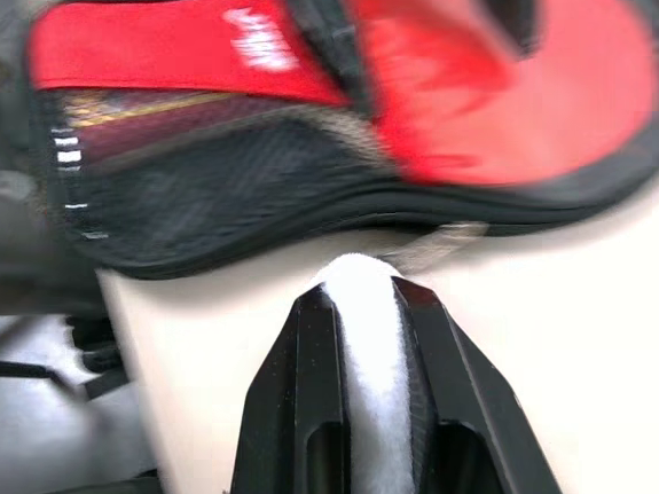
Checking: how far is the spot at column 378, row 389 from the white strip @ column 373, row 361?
0.2 in

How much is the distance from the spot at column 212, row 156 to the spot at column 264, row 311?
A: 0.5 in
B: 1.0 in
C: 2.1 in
C: 2.1 in

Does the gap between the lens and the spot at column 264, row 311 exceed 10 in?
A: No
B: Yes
A: No

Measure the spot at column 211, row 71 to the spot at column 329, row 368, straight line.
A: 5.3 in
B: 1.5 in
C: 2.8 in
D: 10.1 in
A: 5.3 in

